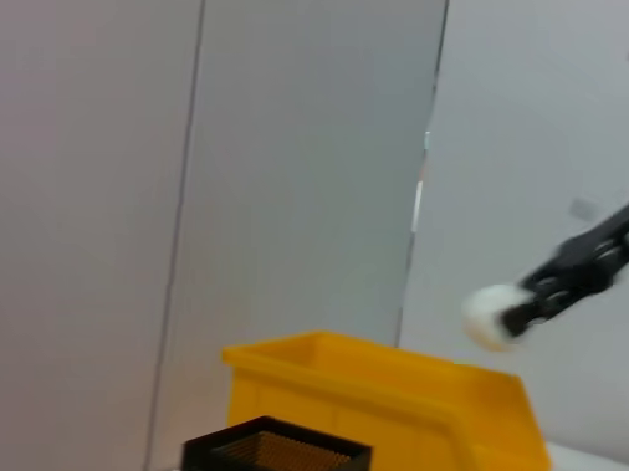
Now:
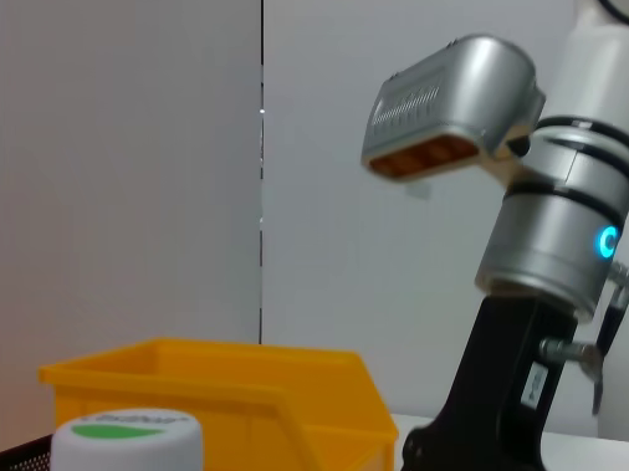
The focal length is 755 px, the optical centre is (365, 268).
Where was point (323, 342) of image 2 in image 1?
[459, 352]
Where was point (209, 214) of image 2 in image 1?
[368, 213]
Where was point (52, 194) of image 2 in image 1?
[242, 183]
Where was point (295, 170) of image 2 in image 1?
[453, 178]
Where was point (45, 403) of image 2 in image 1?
[210, 379]
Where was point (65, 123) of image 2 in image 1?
[261, 116]
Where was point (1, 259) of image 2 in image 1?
[193, 240]
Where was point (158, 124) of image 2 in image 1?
[337, 123]
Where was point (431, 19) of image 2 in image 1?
[619, 39]
